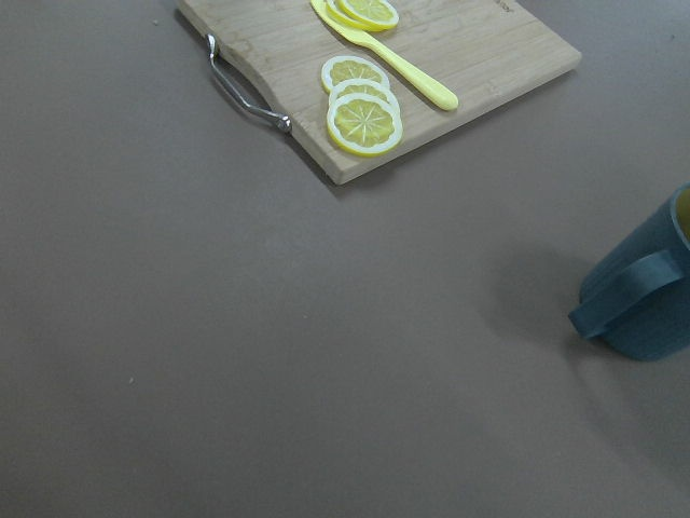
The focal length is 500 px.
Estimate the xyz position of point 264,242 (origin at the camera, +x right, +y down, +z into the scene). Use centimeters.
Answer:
(-5.4, -1.3, 33.2)

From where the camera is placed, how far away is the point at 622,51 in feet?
1.86

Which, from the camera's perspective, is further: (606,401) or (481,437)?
(606,401)

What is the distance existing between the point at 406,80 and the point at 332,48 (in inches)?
2.76

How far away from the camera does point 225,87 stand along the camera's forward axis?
1.300ft

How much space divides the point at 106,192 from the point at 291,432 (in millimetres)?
196

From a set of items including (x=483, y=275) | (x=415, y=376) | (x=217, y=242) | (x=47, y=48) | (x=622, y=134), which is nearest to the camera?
(x=415, y=376)

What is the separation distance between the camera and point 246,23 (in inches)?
16.81

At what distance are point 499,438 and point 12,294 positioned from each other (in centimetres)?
29.0

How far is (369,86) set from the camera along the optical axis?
39.9 cm

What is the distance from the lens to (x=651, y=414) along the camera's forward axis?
322 millimetres

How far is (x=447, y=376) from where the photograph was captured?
0.31 meters

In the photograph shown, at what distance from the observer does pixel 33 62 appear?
14.81 inches

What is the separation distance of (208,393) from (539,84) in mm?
417

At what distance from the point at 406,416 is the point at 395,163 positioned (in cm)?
19.8

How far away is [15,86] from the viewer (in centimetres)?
36.0

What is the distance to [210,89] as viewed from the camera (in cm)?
39.9

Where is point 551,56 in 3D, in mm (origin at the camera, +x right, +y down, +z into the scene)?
(205, -204, 499)

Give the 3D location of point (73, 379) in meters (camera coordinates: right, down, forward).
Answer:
(-0.143, 0.062, 0.263)

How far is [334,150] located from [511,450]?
0.23 meters

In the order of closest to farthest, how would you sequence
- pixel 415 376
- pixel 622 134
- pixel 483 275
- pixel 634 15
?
pixel 415 376
pixel 483 275
pixel 622 134
pixel 634 15

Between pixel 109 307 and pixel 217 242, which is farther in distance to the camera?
pixel 217 242

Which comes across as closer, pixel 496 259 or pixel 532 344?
pixel 532 344
